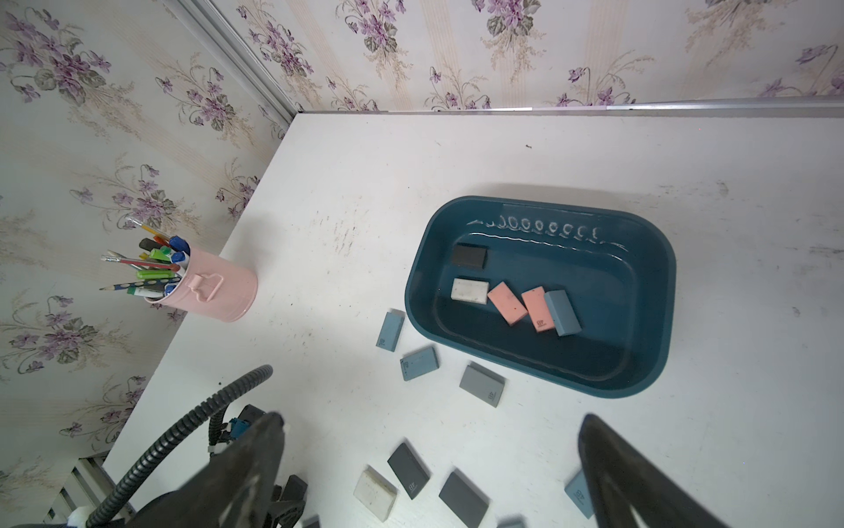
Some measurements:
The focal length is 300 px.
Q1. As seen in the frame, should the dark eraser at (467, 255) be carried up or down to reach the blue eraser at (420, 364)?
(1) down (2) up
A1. 1

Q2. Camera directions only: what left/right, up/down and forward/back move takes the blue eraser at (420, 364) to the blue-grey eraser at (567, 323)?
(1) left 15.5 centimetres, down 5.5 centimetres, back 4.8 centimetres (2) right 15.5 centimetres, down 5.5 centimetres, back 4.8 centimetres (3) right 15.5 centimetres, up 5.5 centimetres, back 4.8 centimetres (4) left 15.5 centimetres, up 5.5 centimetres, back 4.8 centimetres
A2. 3

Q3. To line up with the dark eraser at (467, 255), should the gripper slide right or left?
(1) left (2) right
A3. 2

